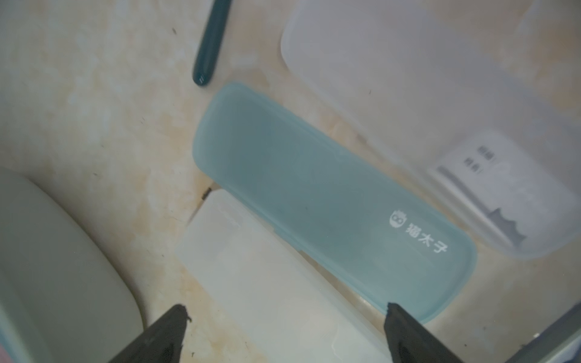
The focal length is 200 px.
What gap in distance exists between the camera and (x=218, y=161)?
182 millimetres

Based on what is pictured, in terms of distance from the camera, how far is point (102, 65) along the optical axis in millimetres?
206

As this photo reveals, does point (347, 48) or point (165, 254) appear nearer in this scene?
point (347, 48)

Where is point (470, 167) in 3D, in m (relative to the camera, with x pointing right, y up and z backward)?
(0.126, 0.015, -0.139)

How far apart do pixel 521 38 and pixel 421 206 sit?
114mm

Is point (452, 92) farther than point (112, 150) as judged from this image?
No

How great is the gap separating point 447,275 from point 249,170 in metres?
0.167

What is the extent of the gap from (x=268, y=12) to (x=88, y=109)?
0.675 feet

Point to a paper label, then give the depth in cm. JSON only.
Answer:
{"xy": [507, 181], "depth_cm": 13.4}

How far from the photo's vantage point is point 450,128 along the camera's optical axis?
0.140 meters

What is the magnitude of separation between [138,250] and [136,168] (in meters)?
0.078

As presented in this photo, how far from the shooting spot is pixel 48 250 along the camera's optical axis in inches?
6.50

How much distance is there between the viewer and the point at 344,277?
6.39 inches

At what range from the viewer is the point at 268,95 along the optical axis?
0.554 ft

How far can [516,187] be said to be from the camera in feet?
0.438

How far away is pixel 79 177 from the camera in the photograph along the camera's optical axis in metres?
0.220

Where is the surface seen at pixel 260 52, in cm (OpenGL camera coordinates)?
(-2.2, 10.7, -16.8)
